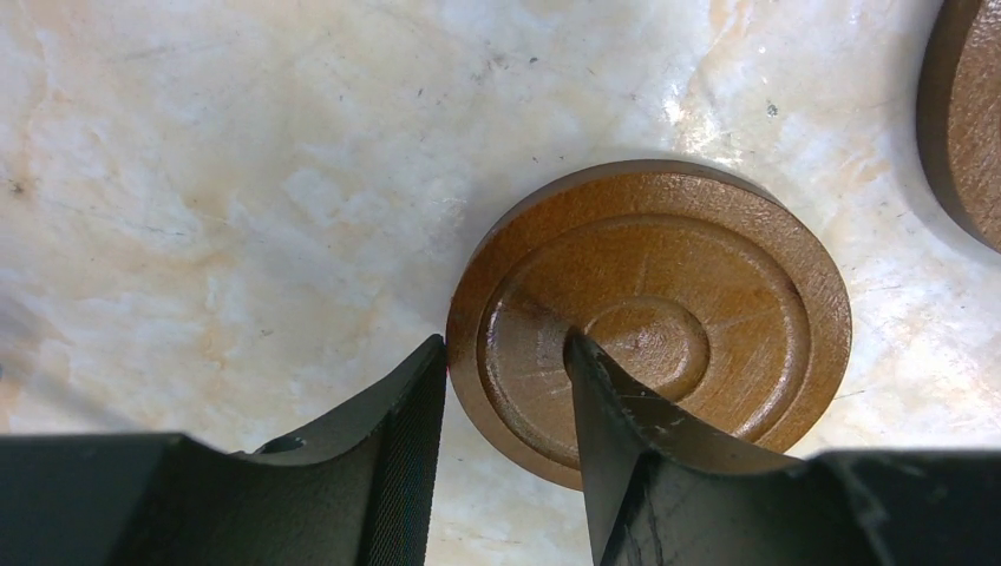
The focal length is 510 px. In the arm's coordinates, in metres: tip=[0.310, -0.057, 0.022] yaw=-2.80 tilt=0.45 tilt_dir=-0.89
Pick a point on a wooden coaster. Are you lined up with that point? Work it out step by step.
Wooden coaster: at (652, 254)
Where the gripper would land: (508, 349)
Offset right in the image ≈ 0.036 m
Offset up in the image ≈ 0.033 m
Image right, in the arm's axes = (cos(yaw), sin(yaw)) = (cos(-2.80), sin(-2.80)) = (-0.942, -0.335)
Image up, in the arm's axes = (-sin(yaw), cos(yaw)) = (0.335, -0.942)
Move = offset right × image right + offset up × image up = 0.036 × (-0.942, -0.335) + 0.033 × (0.335, -0.942) = (-0.023, -0.043) m
New position = tip + move = (0.310, -0.057) + (-0.023, -0.043) = (0.287, -0.100) m
Distance to move = √((-0.023)² + (-0.043)²) = 0.049 m
Lined up (within 0.02 m)? 0.049 ≥ 0.02, so no
